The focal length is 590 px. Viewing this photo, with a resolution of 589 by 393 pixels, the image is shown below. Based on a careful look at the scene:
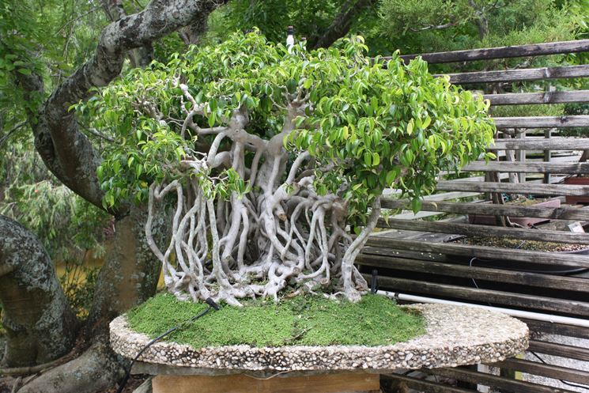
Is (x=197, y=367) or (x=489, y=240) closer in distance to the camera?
(x=197, y=367)

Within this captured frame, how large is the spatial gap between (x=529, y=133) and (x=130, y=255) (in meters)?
6.58

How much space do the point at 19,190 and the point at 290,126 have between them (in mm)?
6311

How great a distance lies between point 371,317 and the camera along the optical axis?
11.2ft

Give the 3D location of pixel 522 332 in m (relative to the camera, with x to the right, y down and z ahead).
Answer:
(1.28, 0.76, 3.32)

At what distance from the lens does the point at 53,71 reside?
22.7 feet

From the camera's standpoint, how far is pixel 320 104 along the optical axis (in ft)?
10.4

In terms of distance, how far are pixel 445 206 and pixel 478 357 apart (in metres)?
1.60

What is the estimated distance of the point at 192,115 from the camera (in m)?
3.59

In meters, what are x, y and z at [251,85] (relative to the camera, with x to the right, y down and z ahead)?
(-0.24, -0.61, 3.29)

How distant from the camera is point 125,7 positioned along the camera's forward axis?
6.93 meters

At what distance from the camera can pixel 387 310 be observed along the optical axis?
11.8 feet

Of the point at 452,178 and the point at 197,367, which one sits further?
the point at 452,178

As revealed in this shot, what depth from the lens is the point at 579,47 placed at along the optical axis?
386 cm

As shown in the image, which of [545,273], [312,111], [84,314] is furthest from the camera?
[84,314]

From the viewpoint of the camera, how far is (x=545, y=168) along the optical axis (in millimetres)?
4066

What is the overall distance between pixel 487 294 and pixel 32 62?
13.7 feet

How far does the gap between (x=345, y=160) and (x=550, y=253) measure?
5.65 feet

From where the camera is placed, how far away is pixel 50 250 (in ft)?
27.9

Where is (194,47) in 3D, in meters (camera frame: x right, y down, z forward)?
(-0.64, -0.96, 3.83)

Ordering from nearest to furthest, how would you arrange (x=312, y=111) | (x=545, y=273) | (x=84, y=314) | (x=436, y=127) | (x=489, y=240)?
1. (x=436, y=127)
2. (x=312, y=111)
3. (x=545, y=273)
4. (x=489, y=240)
5. (x=84, y=314)

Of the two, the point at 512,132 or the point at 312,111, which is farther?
the point at 512,132

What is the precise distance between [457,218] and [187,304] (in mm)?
4158
